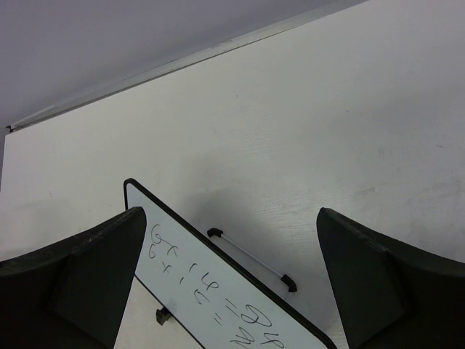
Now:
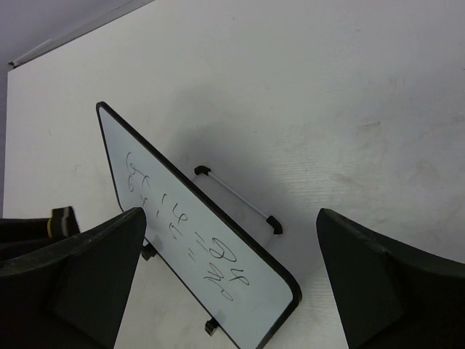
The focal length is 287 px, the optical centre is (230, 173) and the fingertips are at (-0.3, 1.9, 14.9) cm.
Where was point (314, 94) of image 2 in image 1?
[314, 163]
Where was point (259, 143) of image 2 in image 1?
[268, 207]
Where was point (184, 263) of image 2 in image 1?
[206, 327]
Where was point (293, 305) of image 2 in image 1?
out of view
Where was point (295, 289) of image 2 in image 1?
[331, 347]
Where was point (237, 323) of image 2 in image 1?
out of view
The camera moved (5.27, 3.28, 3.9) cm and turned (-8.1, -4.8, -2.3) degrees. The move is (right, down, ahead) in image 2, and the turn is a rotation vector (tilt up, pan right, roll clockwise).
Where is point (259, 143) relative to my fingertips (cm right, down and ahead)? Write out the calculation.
Same point in image 1: (268, 207)
Lens distortion: small
With the camera's turn undone = (268, 207) rotated by (8.1, 4.8, 2.3) degrees = (292, 168)
Parallax in x = 292 - 259 = 33 px
Pixels from centre = 292 - 230 = 62 px
Depth = (focal length * move right - pixels from centre * move ahead) / parallax = (287 * 5.27 - 62 * 3.9) / 33 = (1512.49 - 241.8) / 33 = 1270.69 / 33 = 38.5 cm
Right of the camera = (x - centre x) * depth / focal length = (259 - 230) * 38.5 / 287 = 3.9 cm
Down from the camera = (y - centre y) * depth / focal length = (143 - 173) * 38.5 / 287 = -4.0 cm
Offset = (right, down, depth) - fingertips = (3.9, -4.0, 38.5) - (-0.3, 1.9, 14.9) = (4.2, -5.9, 23.6) cm
Between the fingers? no
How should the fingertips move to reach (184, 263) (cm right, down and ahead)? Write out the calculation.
Same point in image 1: (206, 327)
Lens distortion: small
With the camera's turn undone = (206, 327) rotated by (8.1, 4.8, 2.3) degrees = (226, 277)
Parallax in x = 226 - 184 = 42 px
Pixels from centre = 226 - 230 = -4 px
Depth = (focal length * move right - pixels from centre * move ahead) / parallax = (287 * 5.27 - (-4) * 3.9) / 42 = (1512.49 - (-15.6)) / 42 = 1528.09 / 42 = 36.4 cm
Right of the camera ≈ -6.0 cm
Down from the camera ≈ 11.5 cm
Offset = (right, down, depth) - fingertips = (-6.0, 11.5, 36.4) - (-0.3, 1.9, 14.9) = (-5.7, 9.6, 21.5) cm
Between the fingers? no
